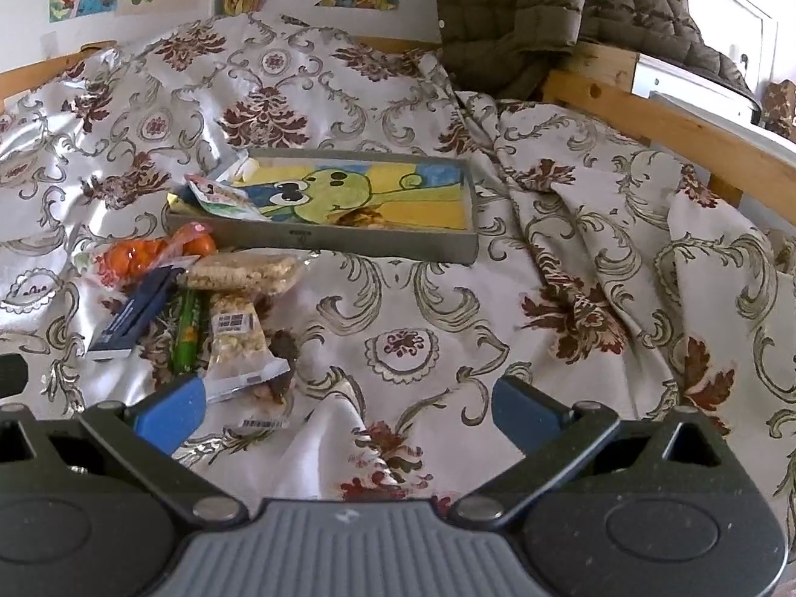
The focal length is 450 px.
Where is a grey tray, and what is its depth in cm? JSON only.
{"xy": [374, 243], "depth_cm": 44.9}
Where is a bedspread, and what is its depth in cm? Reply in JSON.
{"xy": [554, 322], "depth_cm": 36.0}
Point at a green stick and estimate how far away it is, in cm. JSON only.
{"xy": [186, 330], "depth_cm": 34.9}
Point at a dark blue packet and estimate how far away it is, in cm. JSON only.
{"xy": [135, 315], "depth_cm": 34.6}
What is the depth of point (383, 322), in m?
0.388
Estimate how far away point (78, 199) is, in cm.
53.0
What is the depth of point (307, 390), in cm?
32.1
